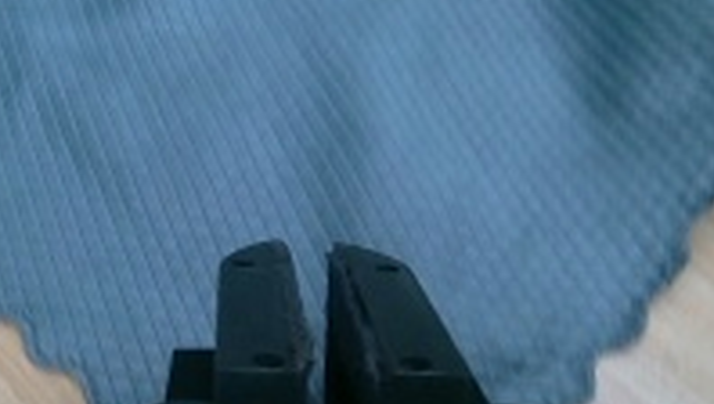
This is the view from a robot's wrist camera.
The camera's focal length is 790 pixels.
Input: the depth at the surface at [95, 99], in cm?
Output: approximately 14.4 cm
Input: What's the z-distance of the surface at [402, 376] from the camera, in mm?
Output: approximately 73 mm
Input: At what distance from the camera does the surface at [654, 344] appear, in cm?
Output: approximately 12.8 cm
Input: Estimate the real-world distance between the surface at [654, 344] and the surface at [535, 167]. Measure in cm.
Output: approximately 3.6 cm
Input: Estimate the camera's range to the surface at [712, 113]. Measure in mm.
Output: approximately 151 mm
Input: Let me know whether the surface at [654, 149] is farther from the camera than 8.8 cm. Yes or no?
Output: yes
